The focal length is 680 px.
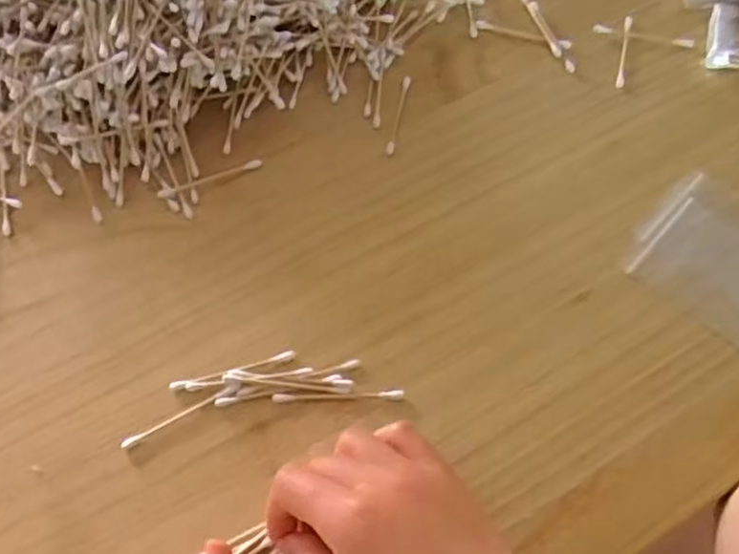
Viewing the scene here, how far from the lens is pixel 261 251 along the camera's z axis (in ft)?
1.422

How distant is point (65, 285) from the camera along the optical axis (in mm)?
421

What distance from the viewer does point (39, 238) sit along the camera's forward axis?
1.442ft

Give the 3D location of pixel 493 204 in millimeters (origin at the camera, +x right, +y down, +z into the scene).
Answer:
(80, -47, 441)

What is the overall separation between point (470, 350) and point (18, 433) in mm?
262

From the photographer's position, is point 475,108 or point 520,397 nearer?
point 520,397

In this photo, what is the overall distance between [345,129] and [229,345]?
17.6 centimetres

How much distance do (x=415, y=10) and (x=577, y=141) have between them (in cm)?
16.9

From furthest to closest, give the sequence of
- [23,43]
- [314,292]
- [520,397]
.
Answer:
[23,43]
[314,292]
[520,397]

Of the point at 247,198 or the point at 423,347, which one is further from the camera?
the point at 247,198

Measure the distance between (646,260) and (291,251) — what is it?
0.722 ft

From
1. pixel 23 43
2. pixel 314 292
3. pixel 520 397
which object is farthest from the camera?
pixel 23 43

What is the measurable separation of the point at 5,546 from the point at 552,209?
36.8cm

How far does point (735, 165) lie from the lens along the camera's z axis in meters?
0.453

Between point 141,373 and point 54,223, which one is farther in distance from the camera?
point 54,223

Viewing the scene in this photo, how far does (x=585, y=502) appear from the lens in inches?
13.85

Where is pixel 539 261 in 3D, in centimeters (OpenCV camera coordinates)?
(10.5, -1.0, 42.2)

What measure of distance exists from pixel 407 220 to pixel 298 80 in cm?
14.7

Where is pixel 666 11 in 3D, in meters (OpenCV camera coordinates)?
(0.228, -0.203, 0.529)

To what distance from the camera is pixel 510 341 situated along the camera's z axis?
1.298ft

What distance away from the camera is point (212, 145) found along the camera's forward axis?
0.471 metres

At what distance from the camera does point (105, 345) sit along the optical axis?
40.3cm

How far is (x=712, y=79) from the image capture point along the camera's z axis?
0.495 meters
